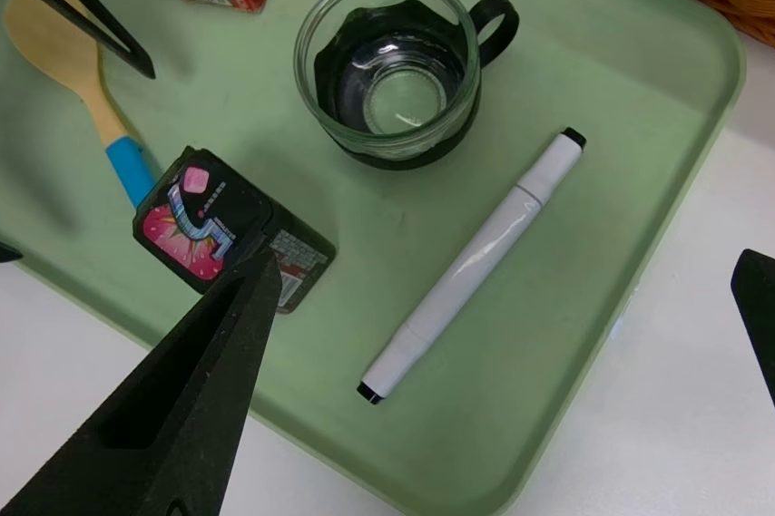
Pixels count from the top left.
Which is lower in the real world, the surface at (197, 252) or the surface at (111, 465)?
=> the surface at (197, 252)
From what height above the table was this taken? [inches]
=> 10.8 inches
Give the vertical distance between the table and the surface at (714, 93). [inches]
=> 0.0 inches
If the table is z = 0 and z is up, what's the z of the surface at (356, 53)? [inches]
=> 1.1 inches
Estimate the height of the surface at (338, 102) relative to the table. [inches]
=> 1.0 inches
